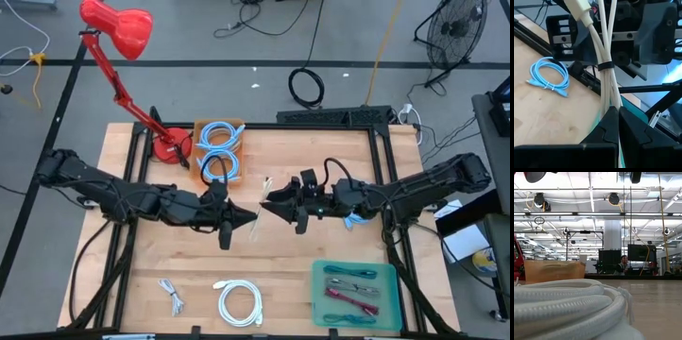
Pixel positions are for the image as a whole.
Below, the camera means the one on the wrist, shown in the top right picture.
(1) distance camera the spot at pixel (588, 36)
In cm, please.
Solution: 13.4 centimeters
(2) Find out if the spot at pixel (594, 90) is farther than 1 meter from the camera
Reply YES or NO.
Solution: NO
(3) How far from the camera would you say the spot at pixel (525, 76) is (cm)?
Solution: 49.9 centimeters
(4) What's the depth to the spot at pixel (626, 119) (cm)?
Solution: 8.2 centimeters
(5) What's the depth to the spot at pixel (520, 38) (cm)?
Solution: 61.1 centimeters
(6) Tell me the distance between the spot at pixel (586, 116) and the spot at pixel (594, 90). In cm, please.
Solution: 14.8 centimeters
